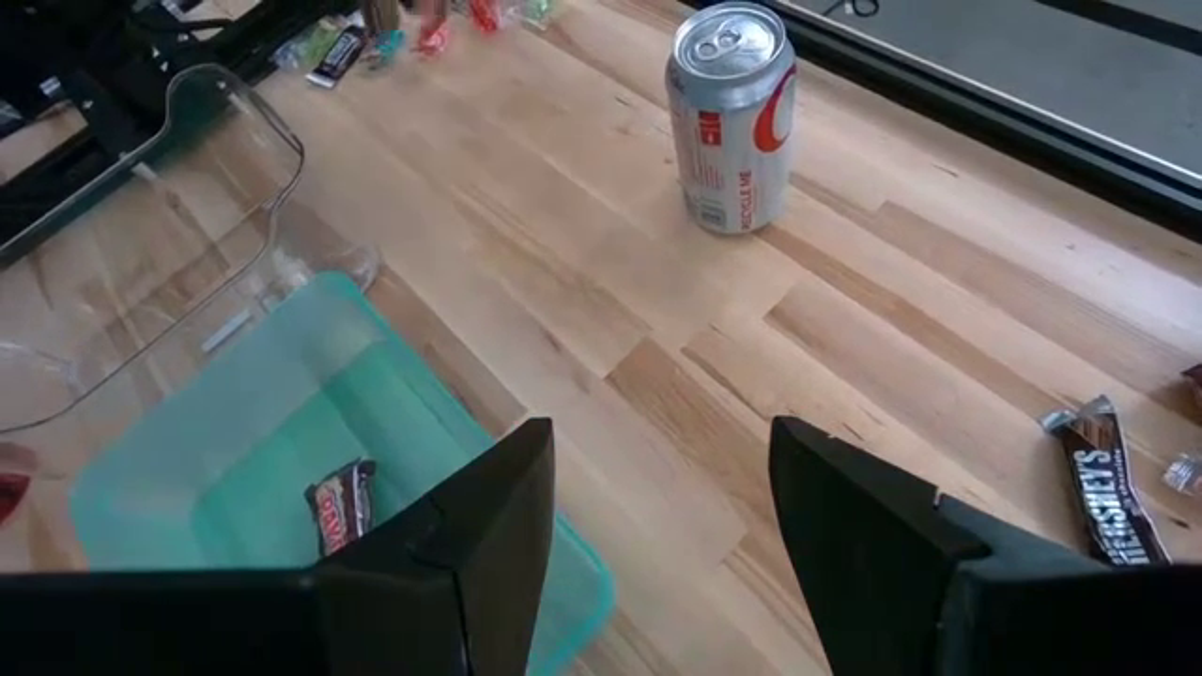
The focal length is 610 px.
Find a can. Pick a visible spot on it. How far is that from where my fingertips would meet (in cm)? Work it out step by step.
Where the fingertips would meet: at (672, 441), depth ≈ 10.9 cm
Can: at (733, 62), depth ≈ 28.8 cm
Forward = object depth - fingertip depth = 28.8 - 10.9 = 17.9 cm
Right of the fingertips ≈ 4.6 cm
Down from the fingertips ≈ -14.9 cm
Distance = √(forward² + right² + down²) = √(17.9² + 4.6² + (-14.9)²) = 23.7 cm
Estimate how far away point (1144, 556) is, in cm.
26.5
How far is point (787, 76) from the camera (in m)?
0.29
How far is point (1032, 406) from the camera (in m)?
0.31
